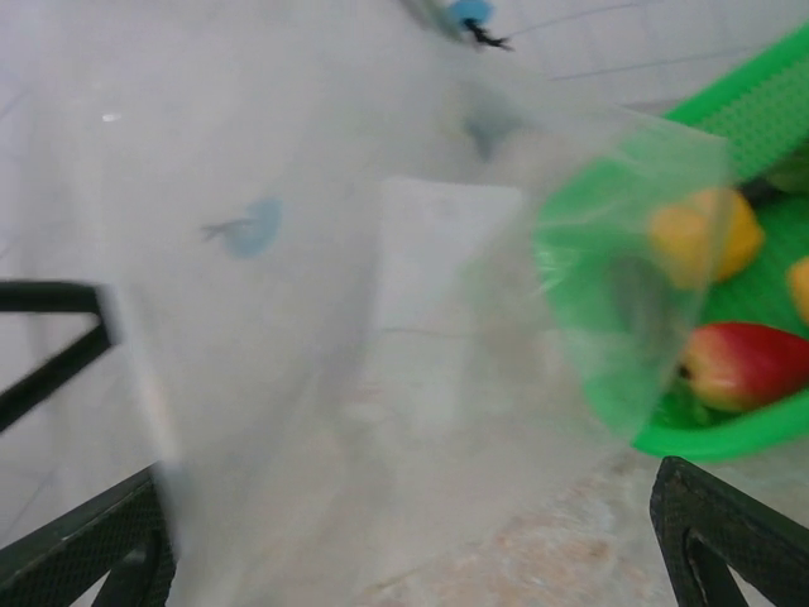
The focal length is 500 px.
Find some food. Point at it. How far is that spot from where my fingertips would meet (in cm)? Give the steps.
Where the fingertips would meet: at (419, 485), depth ≈ 9.5 cm
Food: at (687, 228), depth ≈ 36.4 cm
Ahead = object depth − fingertip depth = 36.4 − 9.5 = 26.9 cm
Right of the fingertips ≈ 20.4 cm
Down from the fingertips ≈ -9.1 cm
Straight-line distance = √(ahead² + right² + down²) = √(26.9² + 20.4² + (-9.1)²) = 35.0 cm
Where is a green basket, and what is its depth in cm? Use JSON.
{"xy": [756, 106], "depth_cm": 37.1}
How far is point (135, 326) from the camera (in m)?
0.57
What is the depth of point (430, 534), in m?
0.43
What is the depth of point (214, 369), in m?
0.63
